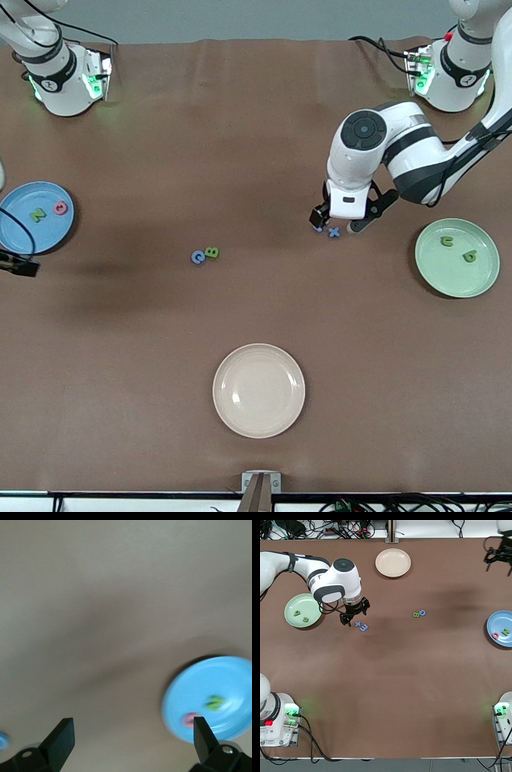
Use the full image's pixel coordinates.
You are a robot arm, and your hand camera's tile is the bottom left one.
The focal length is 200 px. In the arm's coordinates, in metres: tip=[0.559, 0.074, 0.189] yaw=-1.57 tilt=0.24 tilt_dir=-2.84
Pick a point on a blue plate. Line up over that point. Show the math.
Blue plate: pixel (240, 678)
Where the gripper would land: (131, 643)
Gap right in the picture ~ 0.204 m
Gap up in the picture ~ -0.076 m
Picture right, in the arm's axes = (cos(yaw), sin(yaw)) = (cos(-1.57), sin(-1.57)) = (0.001, -1.000)
Picture up, in the arm's axes = (-sin(yaw), cos(yaw)) = (1.000, 0.001)
Move = gap right * picture right + gap up * picture up = 0.204 * (0.001, -1.000) + (-0.076) * (1.000, 0.001) = (-0.076, -0.204) m
Target = tip + move = (0.559, 0.074) + (-0.076, -0.204) = (0.483, -0.130) m
Distance to move = sqrt((-0.076)**2 + (-0.204)**2) = 0.218 m
Lined up already (within 0.02 m)? 0.218 >= 0.02, so no
